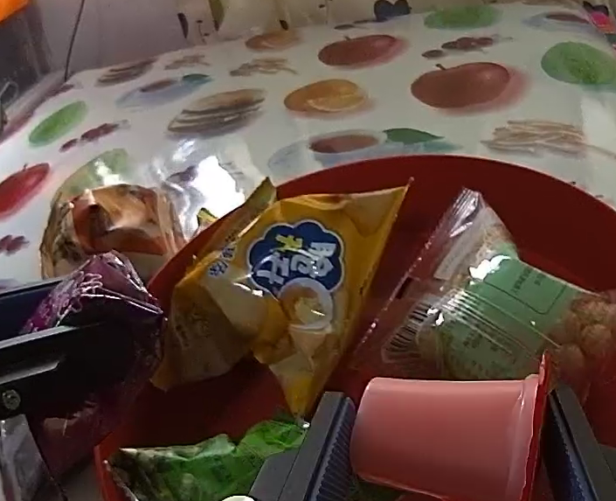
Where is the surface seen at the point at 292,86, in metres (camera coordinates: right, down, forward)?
(-0.019, -0.150, 0.487)

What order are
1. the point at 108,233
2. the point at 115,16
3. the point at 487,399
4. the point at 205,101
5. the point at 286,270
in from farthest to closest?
1. the point at 115,16
2. the point at 205,101
3. the point at 108,233
4. the point at 286,270
5. the point at 487,399

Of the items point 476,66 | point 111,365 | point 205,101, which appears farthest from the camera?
point 205,101

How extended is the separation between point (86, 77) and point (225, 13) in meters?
0.235

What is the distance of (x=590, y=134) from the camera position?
1.031 feet

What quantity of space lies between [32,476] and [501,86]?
40.9 cm

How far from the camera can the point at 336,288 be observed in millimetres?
195

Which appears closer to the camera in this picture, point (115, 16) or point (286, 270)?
point (286, 270)

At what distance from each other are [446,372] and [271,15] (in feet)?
1.952

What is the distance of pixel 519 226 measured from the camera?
0.766 ft

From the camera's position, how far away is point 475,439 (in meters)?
0.099

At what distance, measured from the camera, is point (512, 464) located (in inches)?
3.66

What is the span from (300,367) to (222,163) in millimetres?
248

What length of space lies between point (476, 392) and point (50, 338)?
10.5 centimetres

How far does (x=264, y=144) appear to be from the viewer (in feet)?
1.340

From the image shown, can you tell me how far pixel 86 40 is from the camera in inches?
31.51

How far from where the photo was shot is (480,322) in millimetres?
161

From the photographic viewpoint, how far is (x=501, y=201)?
234 millimetres

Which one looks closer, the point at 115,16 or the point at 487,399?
the point at 487,399

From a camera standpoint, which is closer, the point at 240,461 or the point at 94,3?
the point at 240,461

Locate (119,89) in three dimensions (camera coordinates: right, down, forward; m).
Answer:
(-0.243, -0.194, 0.622)

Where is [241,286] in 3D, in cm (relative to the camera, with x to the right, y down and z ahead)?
(-2.4, 1.3, 19.2)

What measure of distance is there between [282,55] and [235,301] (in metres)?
0.432
